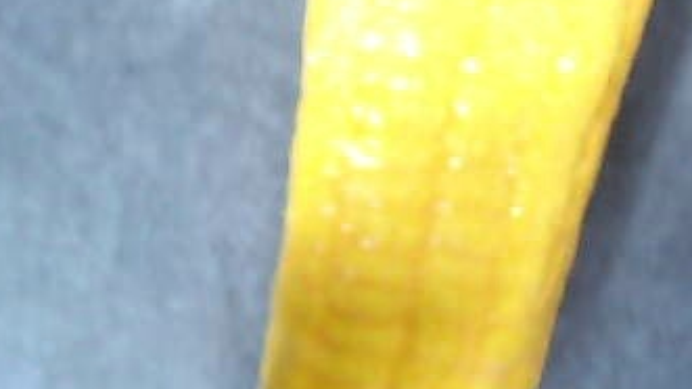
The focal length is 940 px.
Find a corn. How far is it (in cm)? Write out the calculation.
Position in the image: (437, 254)
Opposite edges: (285, 219), (574, 251)
Apparent size = √((574 - 285)² + (251 - 219)²) = 291 px
Actual size ≈ 3.4 cm
Distance = focal length × actual size / apparent size = 940 × 3.4 / 291 = 11.0 cm
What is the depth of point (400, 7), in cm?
9.9
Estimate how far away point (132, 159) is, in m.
0.147
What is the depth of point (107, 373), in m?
0.153
